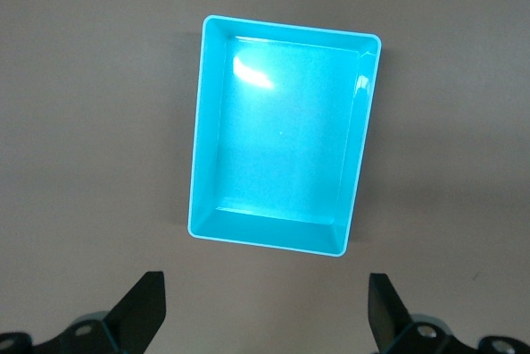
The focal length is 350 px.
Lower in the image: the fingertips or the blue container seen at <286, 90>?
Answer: the fingertips
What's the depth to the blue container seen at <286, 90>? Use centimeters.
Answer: 57.4
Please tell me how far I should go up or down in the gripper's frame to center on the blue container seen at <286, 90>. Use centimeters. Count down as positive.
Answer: -14.4
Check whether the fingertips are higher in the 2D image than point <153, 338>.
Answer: yes
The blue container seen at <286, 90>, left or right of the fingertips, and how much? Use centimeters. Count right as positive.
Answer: +0.7
